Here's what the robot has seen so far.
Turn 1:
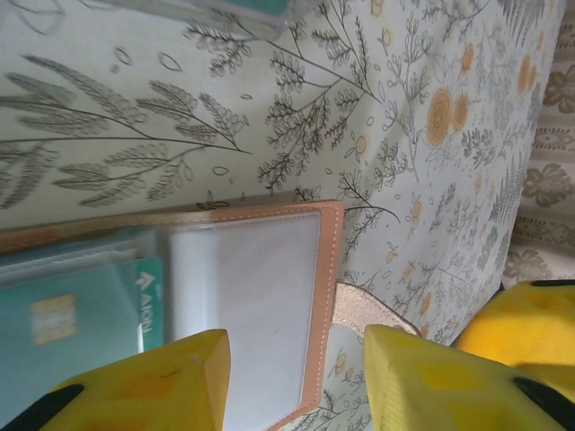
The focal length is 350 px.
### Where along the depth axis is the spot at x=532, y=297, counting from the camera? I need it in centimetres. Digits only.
11.7

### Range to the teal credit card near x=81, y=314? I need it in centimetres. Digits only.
8.4

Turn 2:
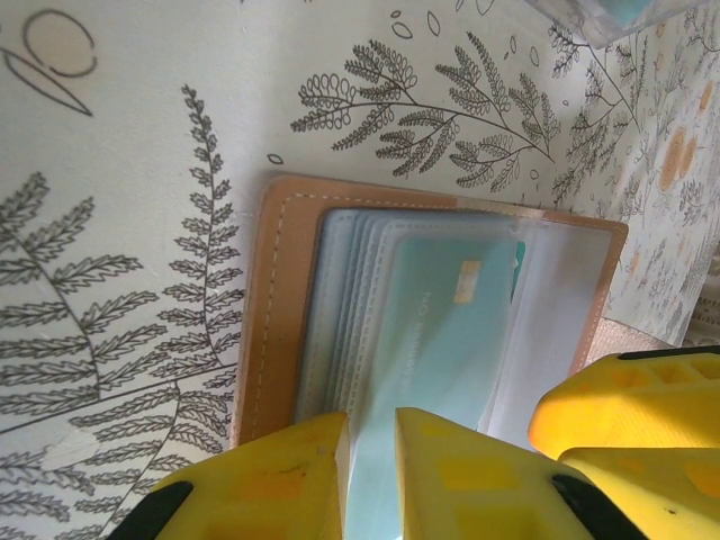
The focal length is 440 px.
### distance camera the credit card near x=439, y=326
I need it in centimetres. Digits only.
10.5

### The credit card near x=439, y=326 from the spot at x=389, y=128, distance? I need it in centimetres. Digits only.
4.7

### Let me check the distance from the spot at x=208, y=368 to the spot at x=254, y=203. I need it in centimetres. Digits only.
3.2

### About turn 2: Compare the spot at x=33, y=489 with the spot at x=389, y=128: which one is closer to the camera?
spot at x=33, y=489

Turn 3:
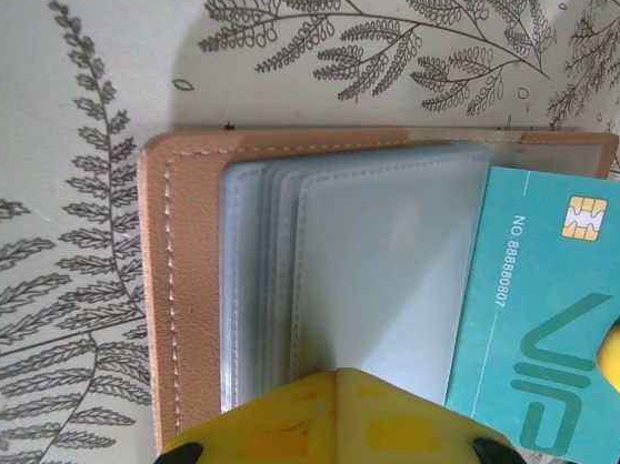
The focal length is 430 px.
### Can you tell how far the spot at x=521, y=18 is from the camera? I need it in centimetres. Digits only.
11.3

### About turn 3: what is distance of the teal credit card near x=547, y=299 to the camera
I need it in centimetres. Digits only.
11.6

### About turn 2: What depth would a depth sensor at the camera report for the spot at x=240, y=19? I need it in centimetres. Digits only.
6.7

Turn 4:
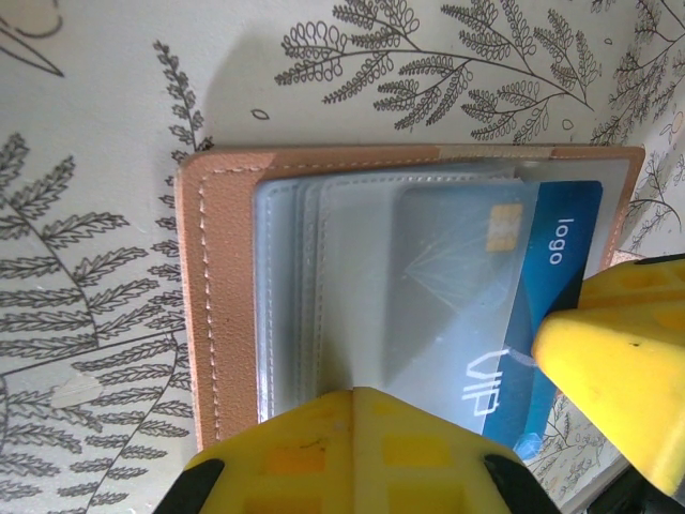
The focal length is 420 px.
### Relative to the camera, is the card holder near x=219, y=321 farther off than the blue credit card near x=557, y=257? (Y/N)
N

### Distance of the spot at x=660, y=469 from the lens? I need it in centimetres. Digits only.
8.8

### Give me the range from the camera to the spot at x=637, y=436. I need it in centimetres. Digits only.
9.1

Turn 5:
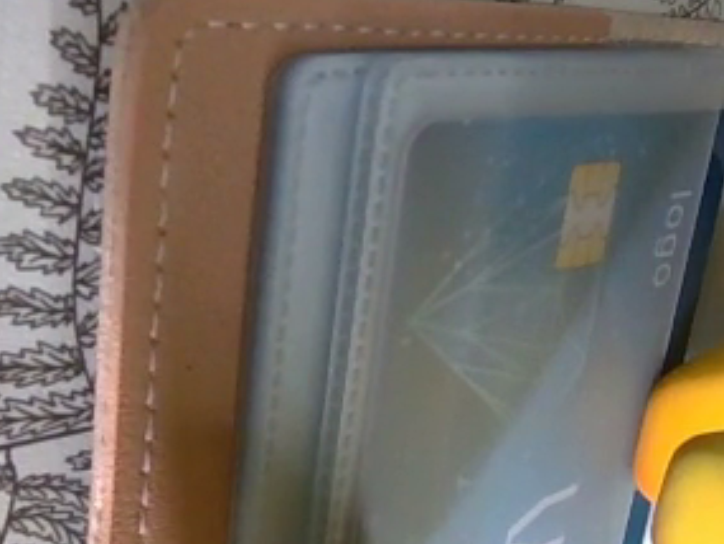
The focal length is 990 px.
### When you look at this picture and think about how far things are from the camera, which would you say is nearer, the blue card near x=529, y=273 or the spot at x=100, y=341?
spot at x=100, y=341

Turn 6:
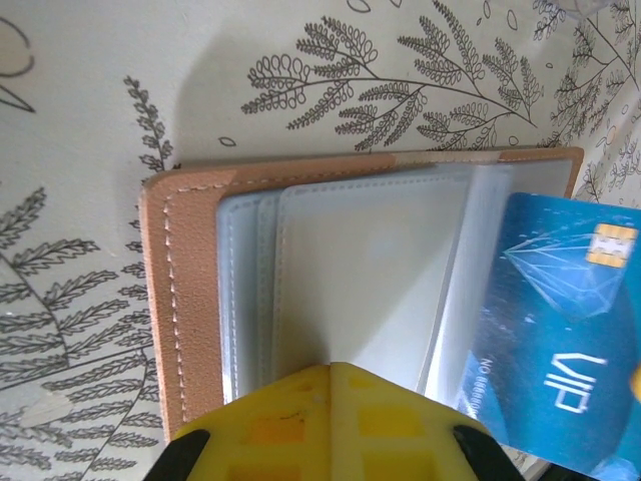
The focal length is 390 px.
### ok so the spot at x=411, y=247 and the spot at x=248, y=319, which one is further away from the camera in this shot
spot at x=411, y=247

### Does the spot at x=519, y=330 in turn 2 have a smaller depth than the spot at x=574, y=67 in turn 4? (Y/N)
N

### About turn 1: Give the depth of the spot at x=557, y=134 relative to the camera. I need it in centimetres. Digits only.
50.8

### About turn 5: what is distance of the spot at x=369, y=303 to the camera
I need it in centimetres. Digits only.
8.9

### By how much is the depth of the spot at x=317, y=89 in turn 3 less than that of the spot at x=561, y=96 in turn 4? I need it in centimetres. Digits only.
3.9

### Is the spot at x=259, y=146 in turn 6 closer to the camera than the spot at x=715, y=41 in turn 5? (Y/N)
Y

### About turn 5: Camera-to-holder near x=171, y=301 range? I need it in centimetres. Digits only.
8.0

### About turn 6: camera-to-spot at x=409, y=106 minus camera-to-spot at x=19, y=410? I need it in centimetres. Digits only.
3.1

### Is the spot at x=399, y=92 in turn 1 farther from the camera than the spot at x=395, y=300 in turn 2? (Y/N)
Y

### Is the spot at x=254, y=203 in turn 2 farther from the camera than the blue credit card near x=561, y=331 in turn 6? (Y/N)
N

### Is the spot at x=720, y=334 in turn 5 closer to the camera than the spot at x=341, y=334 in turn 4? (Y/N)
N

